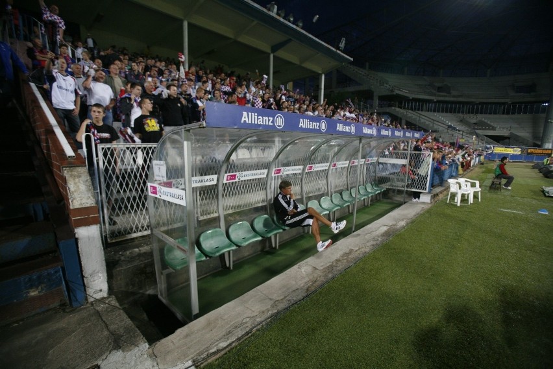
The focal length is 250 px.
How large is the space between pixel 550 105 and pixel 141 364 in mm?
48735

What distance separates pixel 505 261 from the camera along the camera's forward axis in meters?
4.30

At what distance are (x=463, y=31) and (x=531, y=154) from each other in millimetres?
20940

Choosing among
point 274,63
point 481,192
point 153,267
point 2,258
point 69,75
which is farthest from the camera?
point 274,63

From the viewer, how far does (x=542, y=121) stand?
38000 millimetres

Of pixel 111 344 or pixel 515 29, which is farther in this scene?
pixel 515 29

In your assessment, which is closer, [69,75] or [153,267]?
[153,267]

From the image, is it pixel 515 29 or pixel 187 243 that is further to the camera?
pixel 515 29

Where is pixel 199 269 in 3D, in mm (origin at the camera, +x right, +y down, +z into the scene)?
(-1295, 1431, 4152)

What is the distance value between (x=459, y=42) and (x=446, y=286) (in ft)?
174

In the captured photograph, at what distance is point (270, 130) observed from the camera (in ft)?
10.7

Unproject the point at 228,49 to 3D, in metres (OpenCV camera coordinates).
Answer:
(-2.85, -7.95, 14.52)

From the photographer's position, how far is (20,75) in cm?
525

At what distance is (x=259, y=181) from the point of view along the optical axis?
5.46 metres

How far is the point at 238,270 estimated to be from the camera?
4.46 meters

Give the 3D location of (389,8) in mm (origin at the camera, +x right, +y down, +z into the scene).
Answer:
(14404, -22452, 31375)

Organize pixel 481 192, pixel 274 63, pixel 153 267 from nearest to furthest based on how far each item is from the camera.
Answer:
pixel 153 267 < pixel 481 192 < pixel 274 63

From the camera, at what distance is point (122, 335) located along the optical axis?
2.21 metres

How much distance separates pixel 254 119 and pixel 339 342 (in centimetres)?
253

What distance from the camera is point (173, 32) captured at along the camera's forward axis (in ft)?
39.6

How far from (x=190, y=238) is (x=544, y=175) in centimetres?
2372

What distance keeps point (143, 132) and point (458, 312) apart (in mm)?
5686

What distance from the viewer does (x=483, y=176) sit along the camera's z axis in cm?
1634
